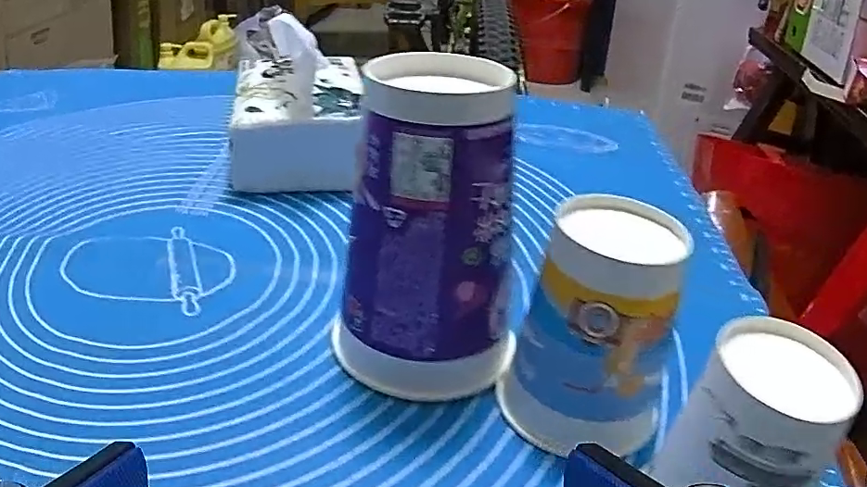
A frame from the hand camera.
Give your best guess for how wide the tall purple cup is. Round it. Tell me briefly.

About 2 in, judging by the image.

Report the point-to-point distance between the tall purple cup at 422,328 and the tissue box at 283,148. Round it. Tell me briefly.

Around 7 in, point to point.

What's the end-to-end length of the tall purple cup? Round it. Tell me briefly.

Looks like 5 in.

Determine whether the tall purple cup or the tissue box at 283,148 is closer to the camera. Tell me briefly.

Should be the tall purple cup.

